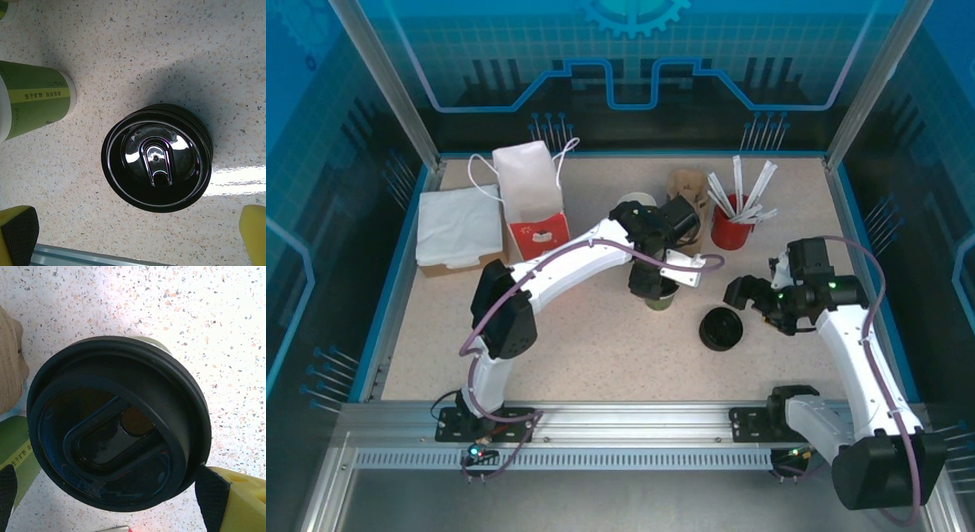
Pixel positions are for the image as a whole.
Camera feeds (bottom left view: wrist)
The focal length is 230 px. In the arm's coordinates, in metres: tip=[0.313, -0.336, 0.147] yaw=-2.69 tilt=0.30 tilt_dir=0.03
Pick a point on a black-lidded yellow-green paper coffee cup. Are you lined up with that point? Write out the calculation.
Black-lidded yellow-green paper coffee cup: pixel (116, 447)
Going straight down, the gripper lands at: (111, 463)
Error right in the picture ≈ 0.001 m
Error up in the picture ≈ 0.007 m
Picture right, in the arm's axes = (cos(yaw), sin(yaw)) = (cos(-2.69), sin(-2.69)) = (-0.900, -0.436)
Picture up, in the arm's axes = (-sin(yaw), cos(yaw)) = (0.436, -0.900)
Move = error right · picture right + error up · picture up = 0.001 · (-0.900, -0.436) + 0.007 · (0.436, -0.900) = (0.002, -0.007) m
Goal = tip + move = (0.313, -0.336) + (0.002, -0.007) = (0.315, -0.343) m
Length of the move = √(0.002² + (-0.007)²) = 0.007 m
Lined up (within 0.02 m)? 0.007 < 0.02, so yes
